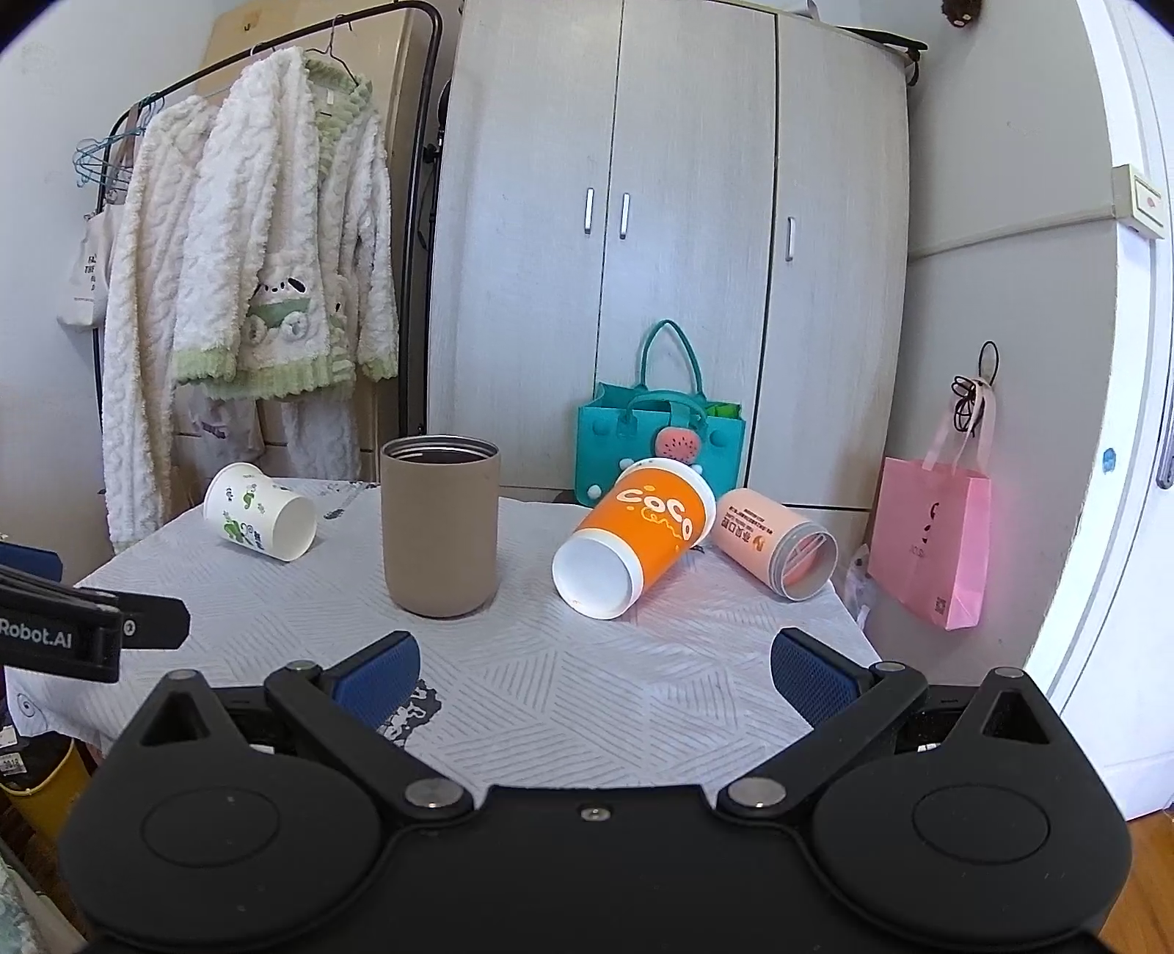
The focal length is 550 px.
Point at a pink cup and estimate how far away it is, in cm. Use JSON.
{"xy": [776, 541], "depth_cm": 38.5}
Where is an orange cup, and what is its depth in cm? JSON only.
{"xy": [637, 536], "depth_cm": 34.6}
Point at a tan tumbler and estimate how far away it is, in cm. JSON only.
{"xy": [441, 525], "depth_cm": 30.5}
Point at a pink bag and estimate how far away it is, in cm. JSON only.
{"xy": [932, 544], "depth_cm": 82.0}
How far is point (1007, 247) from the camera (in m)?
0.669
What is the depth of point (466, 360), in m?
1.069
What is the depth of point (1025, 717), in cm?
6.2
